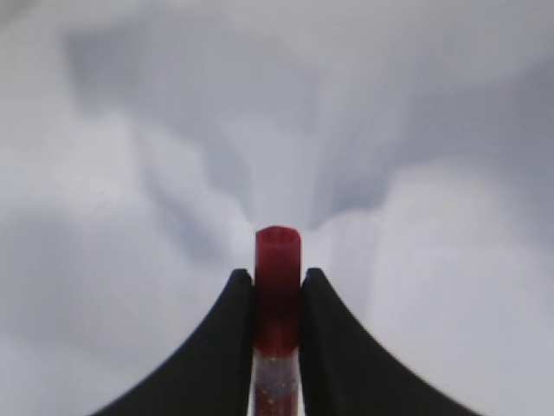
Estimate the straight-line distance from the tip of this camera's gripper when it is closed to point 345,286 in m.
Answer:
0.049

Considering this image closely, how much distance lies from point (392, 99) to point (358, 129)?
1.4cm

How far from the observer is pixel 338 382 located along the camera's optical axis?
6.8 cm

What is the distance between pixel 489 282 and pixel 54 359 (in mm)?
195

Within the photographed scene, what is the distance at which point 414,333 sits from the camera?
0.163m

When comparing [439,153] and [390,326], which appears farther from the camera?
[390,326]

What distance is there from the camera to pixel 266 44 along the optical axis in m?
0.133

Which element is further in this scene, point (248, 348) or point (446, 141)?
point (446, 141)

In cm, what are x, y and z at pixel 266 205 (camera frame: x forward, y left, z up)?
(15.5, 0.5, -0.5)

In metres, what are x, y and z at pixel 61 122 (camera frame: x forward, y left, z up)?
(0.157, 0.080, 0.025)

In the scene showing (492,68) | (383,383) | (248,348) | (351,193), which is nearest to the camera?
(383,383)

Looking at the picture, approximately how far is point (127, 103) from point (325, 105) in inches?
2.72

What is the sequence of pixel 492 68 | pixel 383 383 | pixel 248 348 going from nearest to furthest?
pixel 383 383
pixel 248 348
pixel 492 68

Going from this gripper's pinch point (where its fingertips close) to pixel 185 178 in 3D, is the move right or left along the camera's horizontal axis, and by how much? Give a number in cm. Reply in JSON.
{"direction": "left", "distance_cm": 3.3}

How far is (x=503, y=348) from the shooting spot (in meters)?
0.158

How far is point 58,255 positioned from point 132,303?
0.037 metres

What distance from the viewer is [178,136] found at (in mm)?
151

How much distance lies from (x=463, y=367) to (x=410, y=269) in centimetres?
4.6

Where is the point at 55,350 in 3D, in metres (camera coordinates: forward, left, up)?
(0.202, 0.105, -0.075)

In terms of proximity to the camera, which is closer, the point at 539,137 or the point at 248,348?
the point at 248,348

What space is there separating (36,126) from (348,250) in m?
0.125

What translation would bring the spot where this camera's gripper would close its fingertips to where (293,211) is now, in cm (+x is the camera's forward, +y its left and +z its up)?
(3.2, -0.7, 1.8)

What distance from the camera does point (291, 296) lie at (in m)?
0.104

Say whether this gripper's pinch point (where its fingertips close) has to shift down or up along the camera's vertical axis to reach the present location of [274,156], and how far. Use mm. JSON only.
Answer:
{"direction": "up", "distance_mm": 38}

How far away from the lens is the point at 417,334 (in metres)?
0.163

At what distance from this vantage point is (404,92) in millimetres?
132

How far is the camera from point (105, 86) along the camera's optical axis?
149mm
